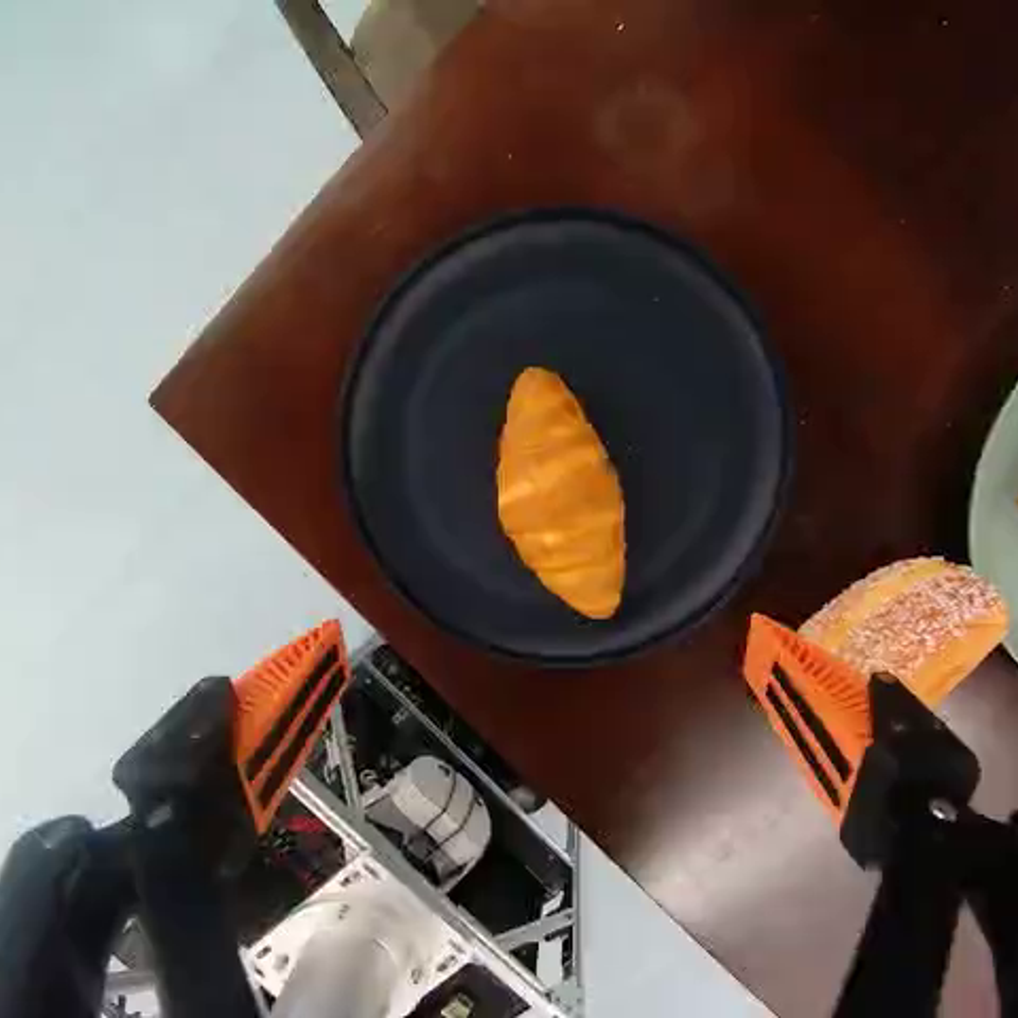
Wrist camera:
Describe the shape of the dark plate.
The dark plate is round.
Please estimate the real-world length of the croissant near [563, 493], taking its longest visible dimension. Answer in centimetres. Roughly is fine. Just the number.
12
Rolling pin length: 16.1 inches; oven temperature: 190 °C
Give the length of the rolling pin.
16.1 inches
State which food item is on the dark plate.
The croissant
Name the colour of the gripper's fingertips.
Orange with black stripes
